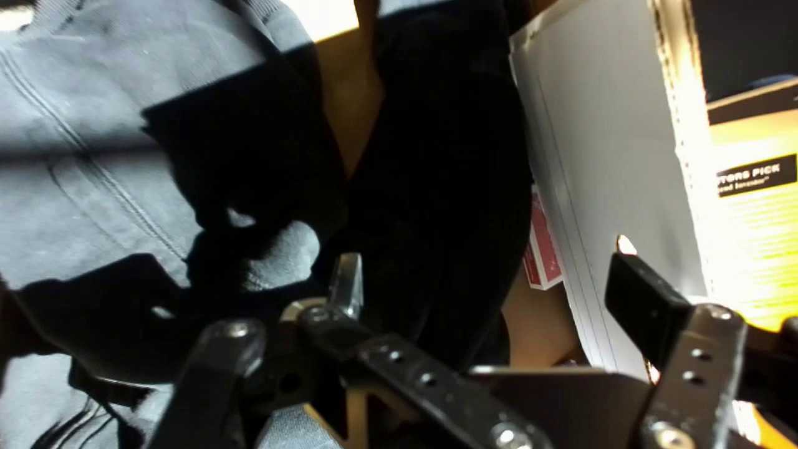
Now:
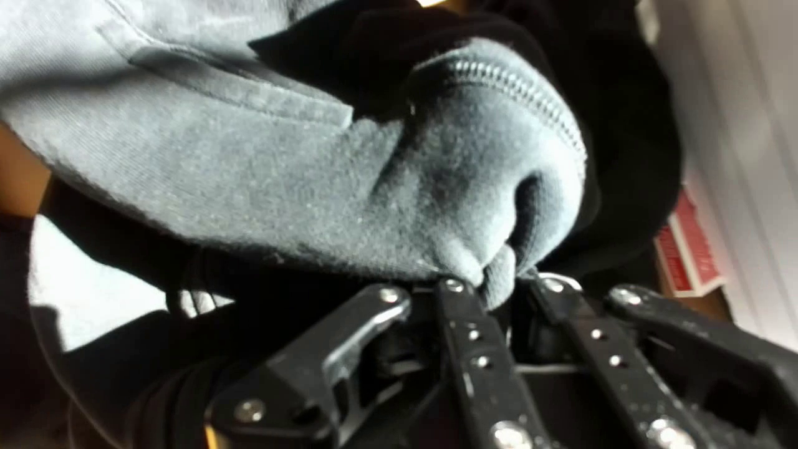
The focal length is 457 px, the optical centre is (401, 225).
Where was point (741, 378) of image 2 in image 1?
on the gripper
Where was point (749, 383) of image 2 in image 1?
on the gripper
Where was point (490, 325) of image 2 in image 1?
on the gripper
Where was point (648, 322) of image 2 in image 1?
on the gripper
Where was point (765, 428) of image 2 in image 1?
on the gripper
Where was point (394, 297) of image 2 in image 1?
moved
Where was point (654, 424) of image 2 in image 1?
on the gripper
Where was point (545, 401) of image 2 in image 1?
on the gripper
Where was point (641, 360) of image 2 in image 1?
on the gripper
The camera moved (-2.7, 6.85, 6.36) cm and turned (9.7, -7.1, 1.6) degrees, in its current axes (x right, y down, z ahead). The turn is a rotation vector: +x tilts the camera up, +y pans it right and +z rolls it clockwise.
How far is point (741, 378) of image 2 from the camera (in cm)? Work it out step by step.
Same point in image 1: it moves with the camera, so can't triangulate
Estimated depth ≈ 9.9 cm
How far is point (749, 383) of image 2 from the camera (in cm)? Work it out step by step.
Same point in image 1: it moves with the camera, so can't triangulate
Estimated depth ≈ 9.8 cm
